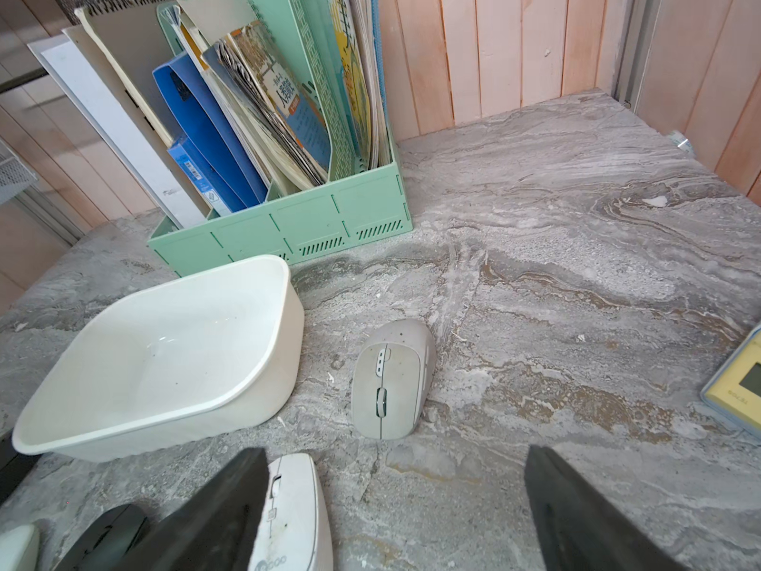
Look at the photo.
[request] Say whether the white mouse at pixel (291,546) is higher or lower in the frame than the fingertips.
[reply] lower
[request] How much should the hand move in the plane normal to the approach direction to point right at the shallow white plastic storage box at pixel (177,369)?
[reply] left by 26.3 cm and down by 16.3 cm
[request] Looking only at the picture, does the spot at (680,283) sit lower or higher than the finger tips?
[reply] higher
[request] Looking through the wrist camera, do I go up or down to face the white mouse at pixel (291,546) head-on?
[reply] down
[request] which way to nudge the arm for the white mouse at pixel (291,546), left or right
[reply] left
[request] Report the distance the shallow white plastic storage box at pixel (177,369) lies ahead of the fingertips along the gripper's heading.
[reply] 22.4 cm
